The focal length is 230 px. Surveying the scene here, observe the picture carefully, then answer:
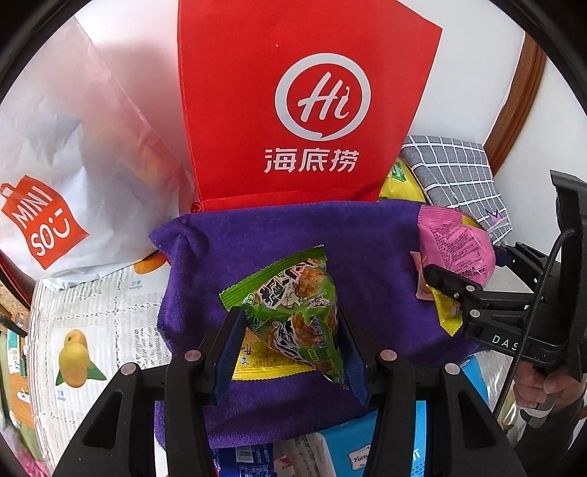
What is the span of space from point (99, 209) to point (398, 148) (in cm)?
29.7

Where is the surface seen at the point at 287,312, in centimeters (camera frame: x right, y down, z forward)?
(-0.1, 2.7, 10.3)

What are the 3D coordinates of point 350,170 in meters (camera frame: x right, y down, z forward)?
(0.065, -0.090, 0.221)

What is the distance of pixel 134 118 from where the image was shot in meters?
0.14

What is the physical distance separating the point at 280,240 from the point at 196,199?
11.5 cm

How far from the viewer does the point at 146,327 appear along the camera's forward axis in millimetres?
174

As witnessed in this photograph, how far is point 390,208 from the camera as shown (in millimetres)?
270

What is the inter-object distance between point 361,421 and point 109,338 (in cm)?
23.0

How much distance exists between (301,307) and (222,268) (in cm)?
13.9

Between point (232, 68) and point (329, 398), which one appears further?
point (329, 398)

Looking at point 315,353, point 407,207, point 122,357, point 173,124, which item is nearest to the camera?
point 315,353

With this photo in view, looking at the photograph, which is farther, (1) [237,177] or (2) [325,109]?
(1) [237,177]

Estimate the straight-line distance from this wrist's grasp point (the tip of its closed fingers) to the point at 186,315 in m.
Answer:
0.09

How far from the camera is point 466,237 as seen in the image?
13.8 cm

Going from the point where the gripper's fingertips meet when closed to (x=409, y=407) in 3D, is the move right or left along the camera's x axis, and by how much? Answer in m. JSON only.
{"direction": "right", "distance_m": 0.034}

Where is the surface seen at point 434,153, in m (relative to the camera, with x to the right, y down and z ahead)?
(0.250, -0.174, 0.300)

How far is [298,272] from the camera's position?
0.12 m

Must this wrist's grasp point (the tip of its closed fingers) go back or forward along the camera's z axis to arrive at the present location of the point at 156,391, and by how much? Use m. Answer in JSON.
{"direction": "back", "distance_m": 0.072}

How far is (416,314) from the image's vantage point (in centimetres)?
21.3

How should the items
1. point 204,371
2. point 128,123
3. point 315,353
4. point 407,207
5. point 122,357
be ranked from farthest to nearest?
point 407,207 → point 122,357 → point 128,123 → point 315,353 → point 204,371

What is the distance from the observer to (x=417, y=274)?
0.24 metres

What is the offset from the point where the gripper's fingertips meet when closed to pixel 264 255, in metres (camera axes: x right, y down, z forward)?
(-0.025, -0.035, 0.103)

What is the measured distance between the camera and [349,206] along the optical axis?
0.25 metres

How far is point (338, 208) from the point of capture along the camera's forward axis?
0.823 ft

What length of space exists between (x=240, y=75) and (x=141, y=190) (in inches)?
4.89

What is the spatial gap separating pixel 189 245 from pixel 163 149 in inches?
4.09

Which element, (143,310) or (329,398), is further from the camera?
(143,310)
